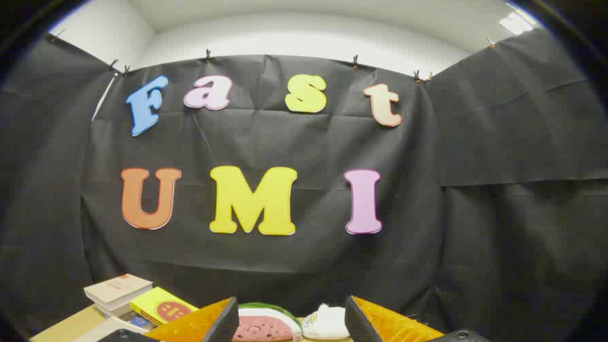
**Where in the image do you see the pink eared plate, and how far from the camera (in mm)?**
I can't find the pink eared plate in this picture.

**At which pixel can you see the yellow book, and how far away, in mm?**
161,305, 471mm

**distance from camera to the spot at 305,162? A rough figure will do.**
The spot at 305,162 lies at roughly 912mm from the camera.

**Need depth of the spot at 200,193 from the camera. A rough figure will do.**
The distance between the lens and the spot at 200,193 is 836mm.

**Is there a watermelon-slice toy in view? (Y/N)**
Y.

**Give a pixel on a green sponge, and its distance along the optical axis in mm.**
This photo doesn't show any green sponge.

